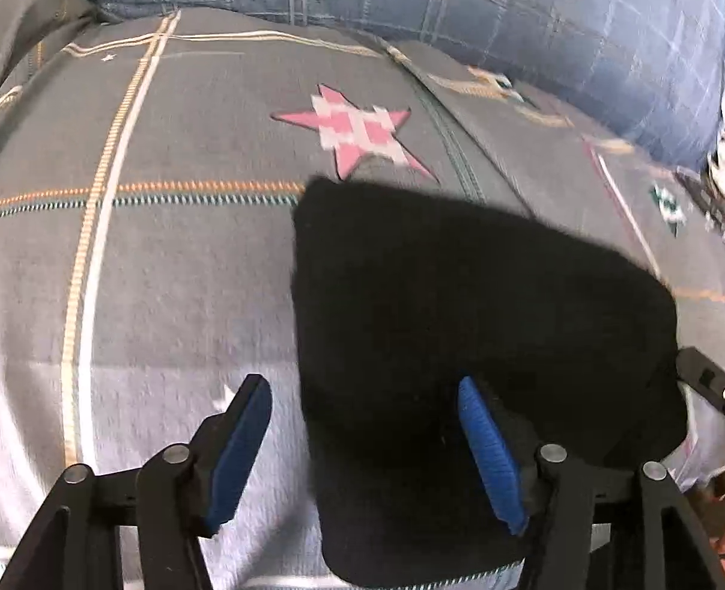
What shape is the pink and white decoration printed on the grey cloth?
A five-pointed star
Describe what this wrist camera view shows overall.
A piece of dark, black fabric lies on a grey cloth patterned with stripes, stitch-like lines and stars. Two dark gripper fingers with blue pads reach in from the bottom of the view. Some blue fabric with light lines is visible along the top.
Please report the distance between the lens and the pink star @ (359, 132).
0.229 m
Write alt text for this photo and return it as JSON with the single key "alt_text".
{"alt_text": "A robot gripper with blue finger pads over a black cloth lying on grey star-patterned fabric"}
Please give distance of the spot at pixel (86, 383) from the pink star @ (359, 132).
0.216 m
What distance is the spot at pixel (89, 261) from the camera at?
0.151 m
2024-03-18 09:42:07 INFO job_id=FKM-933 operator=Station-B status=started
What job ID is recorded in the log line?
The job ID in the log line is FKM-933.
